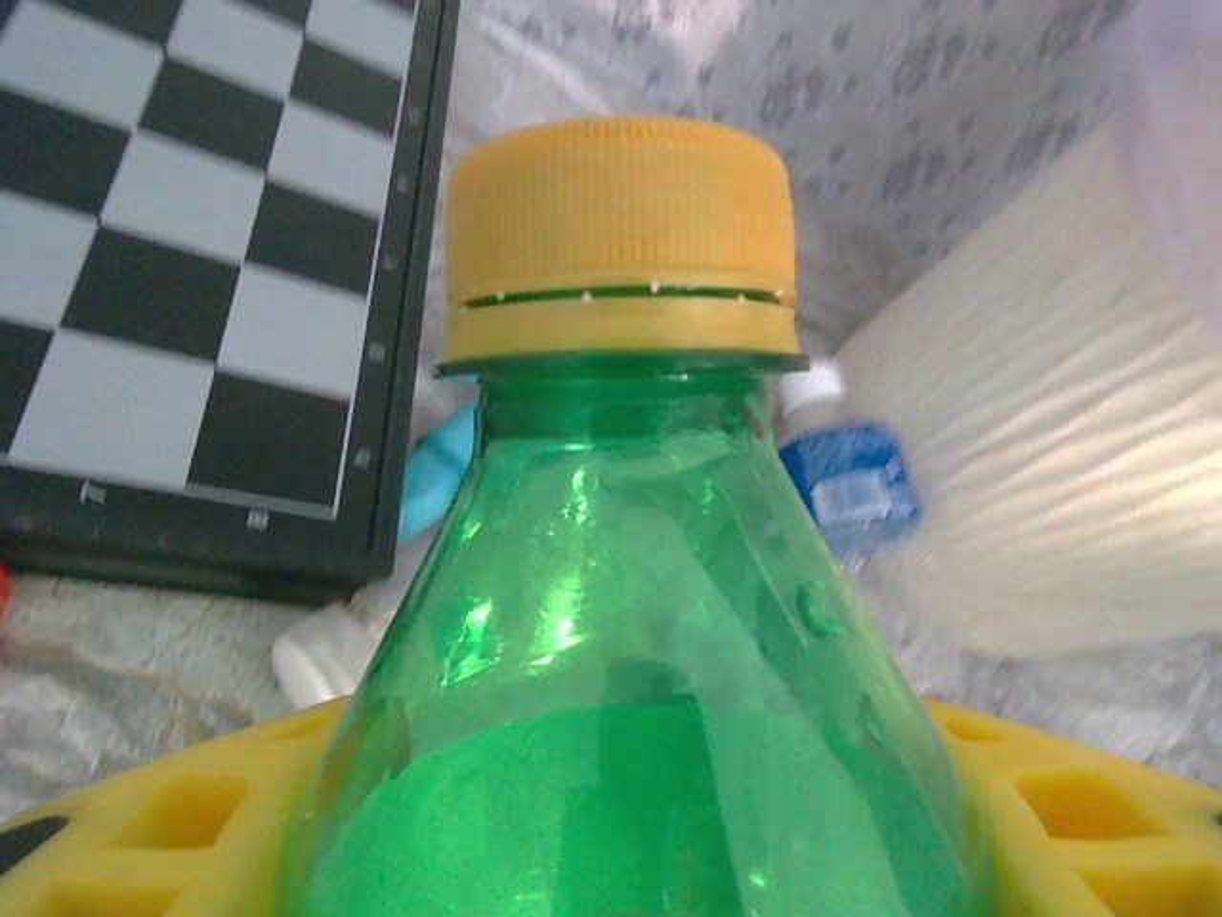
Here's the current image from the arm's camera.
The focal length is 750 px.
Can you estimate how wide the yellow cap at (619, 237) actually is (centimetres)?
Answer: about 1.8 centimeters
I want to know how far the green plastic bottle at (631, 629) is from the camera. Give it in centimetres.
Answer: about 5.4 centimeters
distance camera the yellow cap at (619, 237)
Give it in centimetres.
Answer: about 5.5 centimeters
